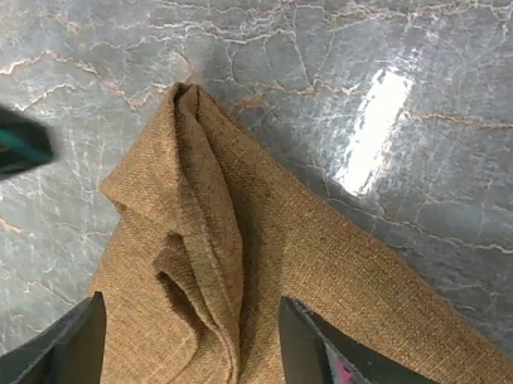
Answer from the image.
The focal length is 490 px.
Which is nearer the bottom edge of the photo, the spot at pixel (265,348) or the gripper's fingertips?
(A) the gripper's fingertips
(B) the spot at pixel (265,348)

(B) the spot at pixel (265,348)

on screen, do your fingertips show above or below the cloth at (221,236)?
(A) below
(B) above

(A) below

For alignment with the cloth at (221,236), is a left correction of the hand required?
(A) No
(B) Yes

(A) No

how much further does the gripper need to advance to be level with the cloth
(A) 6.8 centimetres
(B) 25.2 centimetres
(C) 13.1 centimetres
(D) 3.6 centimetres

(D) 3.6 centimetres

